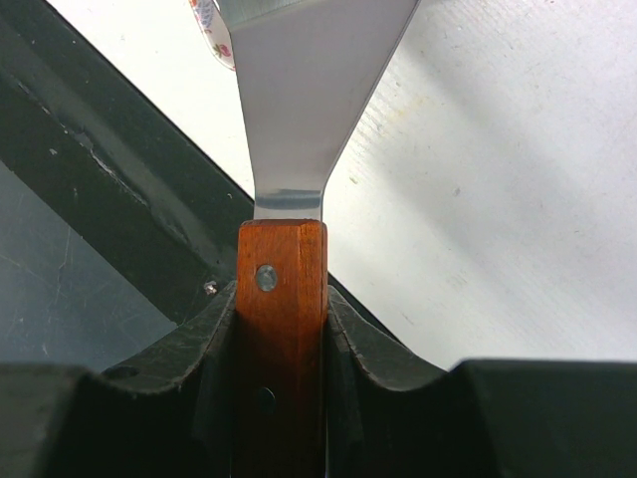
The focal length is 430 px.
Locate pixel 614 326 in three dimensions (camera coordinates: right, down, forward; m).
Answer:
(0.163, 0.048, 0.248)

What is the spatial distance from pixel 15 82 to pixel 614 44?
36.0 centimetres

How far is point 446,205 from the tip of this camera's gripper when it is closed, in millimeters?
134

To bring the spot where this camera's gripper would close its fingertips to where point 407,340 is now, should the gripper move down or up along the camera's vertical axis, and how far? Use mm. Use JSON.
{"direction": "down", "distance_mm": 48}

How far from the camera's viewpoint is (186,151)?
27.8cm

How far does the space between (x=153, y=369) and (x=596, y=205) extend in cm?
23.1

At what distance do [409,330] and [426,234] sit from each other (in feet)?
0.224

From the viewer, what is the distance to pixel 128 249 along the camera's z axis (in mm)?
324

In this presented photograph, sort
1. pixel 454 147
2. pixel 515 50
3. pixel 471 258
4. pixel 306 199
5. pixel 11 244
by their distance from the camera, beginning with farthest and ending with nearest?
pixel 11 244 > pixel 471 258 > pixel 454 147 > pixel 515 50 > pixel 306 199

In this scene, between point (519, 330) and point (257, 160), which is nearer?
point (257, 160)

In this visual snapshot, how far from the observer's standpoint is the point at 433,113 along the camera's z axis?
0.751ft

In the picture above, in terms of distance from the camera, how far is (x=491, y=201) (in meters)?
0.239

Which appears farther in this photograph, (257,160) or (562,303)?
(562,303)

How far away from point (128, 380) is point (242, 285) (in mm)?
46

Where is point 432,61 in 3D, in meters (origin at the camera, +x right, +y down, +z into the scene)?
(0.057, -0.089, 0.219)

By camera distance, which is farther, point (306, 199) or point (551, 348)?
point (551, 348)

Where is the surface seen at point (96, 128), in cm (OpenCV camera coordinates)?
(-15.5, -7.7, 28.9)

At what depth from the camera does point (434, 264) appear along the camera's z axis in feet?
0.860

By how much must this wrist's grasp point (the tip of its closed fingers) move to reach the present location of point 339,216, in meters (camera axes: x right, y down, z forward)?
(0.026, -0.032, 0.118)

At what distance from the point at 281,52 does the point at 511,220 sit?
6.93 inches

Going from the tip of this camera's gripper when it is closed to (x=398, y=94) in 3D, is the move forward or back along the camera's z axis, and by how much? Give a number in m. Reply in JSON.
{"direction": "forward", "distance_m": 0.081}

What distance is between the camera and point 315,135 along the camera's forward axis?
113 millimetres

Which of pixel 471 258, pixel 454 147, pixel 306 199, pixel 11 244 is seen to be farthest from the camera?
pixel 11 244

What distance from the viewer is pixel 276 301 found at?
0.347ft

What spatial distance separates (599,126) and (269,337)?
7.67 inches

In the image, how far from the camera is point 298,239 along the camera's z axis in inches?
4.12

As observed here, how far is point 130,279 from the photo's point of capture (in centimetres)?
33.5
